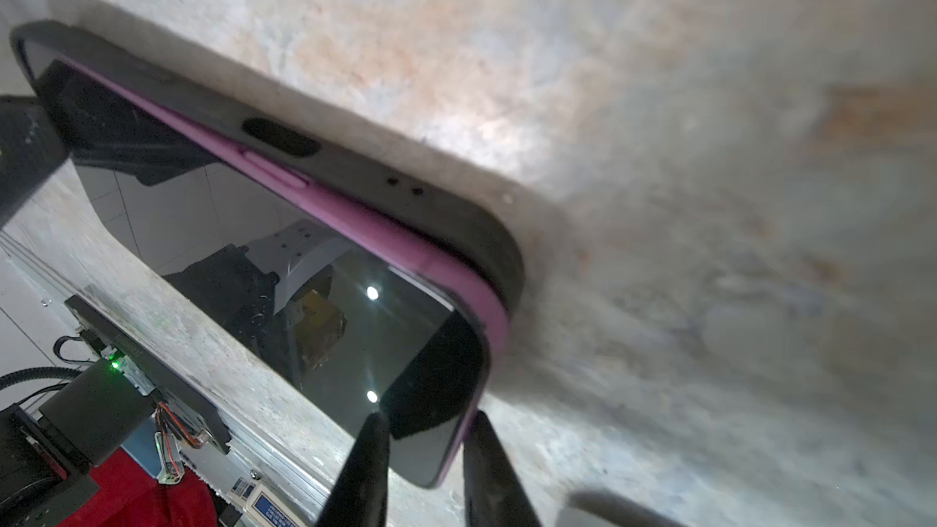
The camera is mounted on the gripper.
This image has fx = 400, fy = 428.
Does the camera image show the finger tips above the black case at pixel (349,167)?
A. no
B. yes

A

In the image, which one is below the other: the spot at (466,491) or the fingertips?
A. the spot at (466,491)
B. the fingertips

A

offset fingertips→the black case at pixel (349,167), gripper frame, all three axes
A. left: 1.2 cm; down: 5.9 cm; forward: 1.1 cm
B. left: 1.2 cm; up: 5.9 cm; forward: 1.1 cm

B

